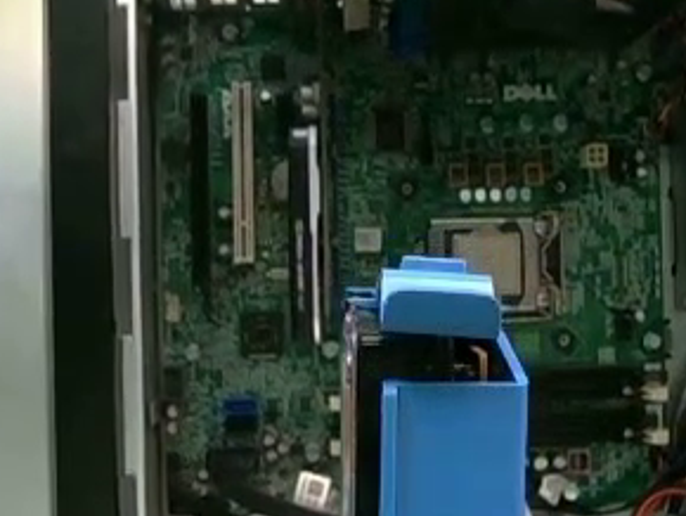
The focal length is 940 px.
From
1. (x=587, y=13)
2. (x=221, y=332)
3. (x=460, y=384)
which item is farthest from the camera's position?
(x=221, y=332)

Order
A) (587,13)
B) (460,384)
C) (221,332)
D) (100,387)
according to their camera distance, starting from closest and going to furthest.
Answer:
(460,384) → (100,387) → (587,13) → (221,332)

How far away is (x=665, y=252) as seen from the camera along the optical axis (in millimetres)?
458

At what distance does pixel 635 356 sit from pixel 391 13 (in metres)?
0.20

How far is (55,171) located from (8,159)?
18.9 cm

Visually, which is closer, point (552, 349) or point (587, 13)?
point (587, 13)

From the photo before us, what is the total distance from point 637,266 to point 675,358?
0.168 feet

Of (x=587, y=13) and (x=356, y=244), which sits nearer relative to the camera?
(x=587, y=13)

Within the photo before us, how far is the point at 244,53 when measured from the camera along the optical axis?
1.486ft

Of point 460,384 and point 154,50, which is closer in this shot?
point 460,384

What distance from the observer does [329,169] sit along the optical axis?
0.40 m

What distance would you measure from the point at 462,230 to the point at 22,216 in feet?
0.71

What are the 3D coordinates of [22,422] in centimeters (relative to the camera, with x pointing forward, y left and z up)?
(46.6, 15.9, -8.1)

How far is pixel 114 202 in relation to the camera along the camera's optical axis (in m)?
0.30

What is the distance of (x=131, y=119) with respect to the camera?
302 millimetres

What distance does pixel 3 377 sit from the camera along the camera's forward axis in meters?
0.47

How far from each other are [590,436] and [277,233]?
179 millimetres

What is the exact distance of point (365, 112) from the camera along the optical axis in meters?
0.45

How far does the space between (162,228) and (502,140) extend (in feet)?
0.56

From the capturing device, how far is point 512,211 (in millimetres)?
453

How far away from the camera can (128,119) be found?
0.992 ft

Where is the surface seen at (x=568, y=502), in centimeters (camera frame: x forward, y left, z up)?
(44.4, -10.8, -11.7)

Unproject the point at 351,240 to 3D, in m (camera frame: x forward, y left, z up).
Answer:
(0.453, -0.004, 0.009)
